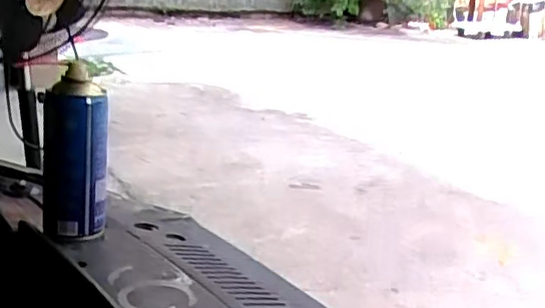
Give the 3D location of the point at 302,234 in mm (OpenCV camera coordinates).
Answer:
(128, 346, 2653)

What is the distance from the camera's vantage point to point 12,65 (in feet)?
5.995

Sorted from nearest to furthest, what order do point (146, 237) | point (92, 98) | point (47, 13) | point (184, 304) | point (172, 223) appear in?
point (184, 304), point (92, 98), point (146, 237), point (172, 223), point (47, 13)

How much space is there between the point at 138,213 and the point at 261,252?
5.696 ft

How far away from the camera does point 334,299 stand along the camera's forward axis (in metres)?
2.048

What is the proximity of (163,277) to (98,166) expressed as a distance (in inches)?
5.71

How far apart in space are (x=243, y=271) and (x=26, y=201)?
0.282m

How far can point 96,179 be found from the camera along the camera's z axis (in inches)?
25.97

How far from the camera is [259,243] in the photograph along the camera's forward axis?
2.522 metres

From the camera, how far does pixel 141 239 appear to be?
686 mm

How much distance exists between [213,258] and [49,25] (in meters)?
1.232

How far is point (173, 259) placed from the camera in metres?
0.646

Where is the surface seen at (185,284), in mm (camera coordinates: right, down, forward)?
(-81, 122, 577)

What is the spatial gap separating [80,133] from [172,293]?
185 millimetres

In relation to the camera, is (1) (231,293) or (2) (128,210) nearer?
(1) (231,293)

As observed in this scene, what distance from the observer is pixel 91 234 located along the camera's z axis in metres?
0.660

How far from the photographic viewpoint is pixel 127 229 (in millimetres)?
721

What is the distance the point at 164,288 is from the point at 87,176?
149 mm

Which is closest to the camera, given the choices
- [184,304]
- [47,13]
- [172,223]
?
[184,304]

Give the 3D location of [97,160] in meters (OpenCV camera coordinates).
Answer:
(-0.183, 0.006, 0.645)

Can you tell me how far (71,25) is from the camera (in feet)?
6.082

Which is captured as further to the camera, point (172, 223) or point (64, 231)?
point (172, 223)

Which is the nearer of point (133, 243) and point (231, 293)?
point (231, 293)
